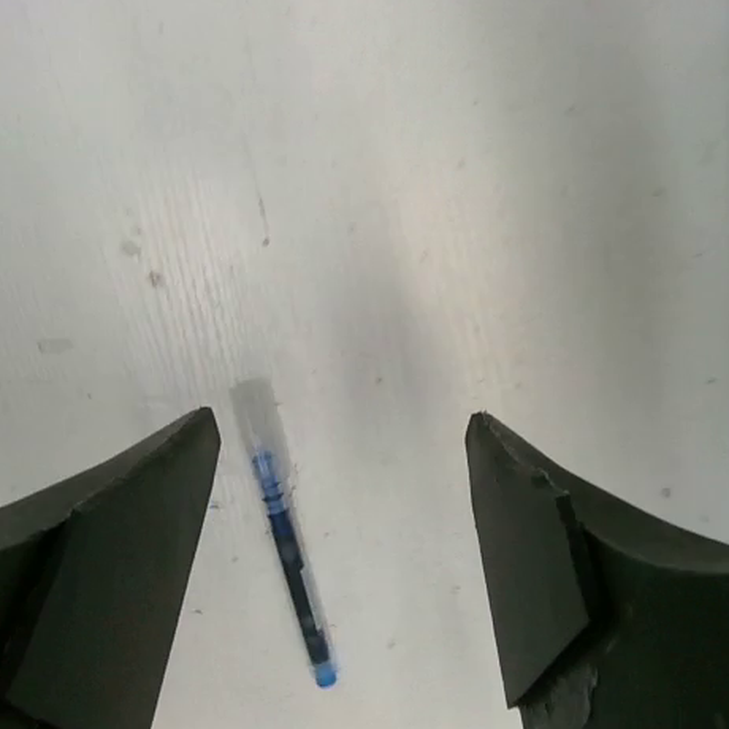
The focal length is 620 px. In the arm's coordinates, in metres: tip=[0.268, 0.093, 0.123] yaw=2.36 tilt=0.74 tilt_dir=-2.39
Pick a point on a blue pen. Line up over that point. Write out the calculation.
Blue pen: pixel (255, 404)
Where the gripper would land: (342, 357)
Error right in the image: about -0.036 m
Error up in the image: about -0.020 m
Image right, in the arm's axes = (cos(yaw), sin(yaw)) = (cos(2.36), sin(2.36)) = (-0.710, 0.704)
Image up, in the arm's axes = (-sin(yaw), cos(yaw)) = (-0.704, -0.710)
Move = error right * image right + error up * image up = -0.036 * (-0.710, 0.704) + (-0.020) * (-0.704, -0.710) = (0.040, -0.011) m
New position = tip + move = (0.268, 0.093) + (0.040, -0.011) = (0.308, 0.082) m
Distance to move = sqrt(0.040^2 + (-0.011)^2) = 0.041 m
Lined up to begin with (within 0.02 m)? 0.041 >= 0.02, so no
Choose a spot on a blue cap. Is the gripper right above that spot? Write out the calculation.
Blue cap: pixel (325, 674)
Where the gripper would land: (342, 357)
Error right in the image: about -0.007 m
Error up in the image: about -0.145 m
Image right, in the arm's axes = (cos(yaw), sin(yaw)) = (cos(2.36), sin(2.36)) = (-0.710, 0.704)
Image up, in the arm's axes = (-sin(yaw), cos(yaw)) = (-0.704, -0.710)
Move = error right * image right + error up * image up = -0.007 * (-0.710, 0.704) + (-0.145) * (-0.704, -0.710) = (0.107, 0.098) m
New position = tip + move = (0.268, 0.093) + (0.107, 0.098) = (0.375, 0.191) m
Distance to move = sqrt(0.107^2 + 0.098^2) = 0.145 m
Lined up (within 0.02 m)? 0.145 >= 0.02, so no
